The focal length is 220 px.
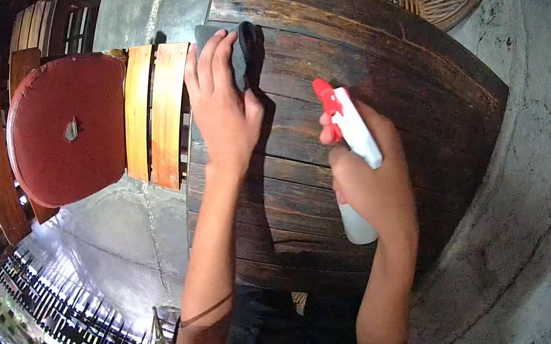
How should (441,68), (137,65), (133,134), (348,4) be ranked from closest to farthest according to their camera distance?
1. (348,4)
2. (441,68)
3. (137,65)
4. (133,134)

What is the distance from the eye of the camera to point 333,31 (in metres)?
0.25

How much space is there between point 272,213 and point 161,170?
446 millimetres

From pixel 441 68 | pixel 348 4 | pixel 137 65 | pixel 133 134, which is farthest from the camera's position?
pixel 133 134

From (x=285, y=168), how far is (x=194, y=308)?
9.36 inches

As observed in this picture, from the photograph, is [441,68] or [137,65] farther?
[137,65]

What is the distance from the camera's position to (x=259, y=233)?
1.276ft

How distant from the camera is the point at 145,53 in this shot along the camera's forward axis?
0.49 meters

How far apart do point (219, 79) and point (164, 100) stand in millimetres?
419

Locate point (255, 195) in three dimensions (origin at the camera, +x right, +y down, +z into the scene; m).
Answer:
(-0.032, 0.037, 0.354)

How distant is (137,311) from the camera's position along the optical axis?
6.051ft

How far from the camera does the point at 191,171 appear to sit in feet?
1.10

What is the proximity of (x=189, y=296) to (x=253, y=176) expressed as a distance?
0.653 ft

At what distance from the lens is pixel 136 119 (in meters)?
0.57

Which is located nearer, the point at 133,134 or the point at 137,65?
the point at 137,65

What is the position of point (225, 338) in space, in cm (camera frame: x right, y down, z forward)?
(-9.1, 30.8, 32.1)

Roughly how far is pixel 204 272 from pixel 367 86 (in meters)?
0.33

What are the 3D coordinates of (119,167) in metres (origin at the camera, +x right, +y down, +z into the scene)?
(-0.502, -0.011, 0.592)

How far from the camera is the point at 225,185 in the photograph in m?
0.27

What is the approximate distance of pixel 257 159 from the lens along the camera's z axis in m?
0.33

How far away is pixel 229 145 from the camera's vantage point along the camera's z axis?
10.18 inches

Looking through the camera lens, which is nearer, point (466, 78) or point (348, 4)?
point (348, 4)

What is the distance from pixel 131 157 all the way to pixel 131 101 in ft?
0.60
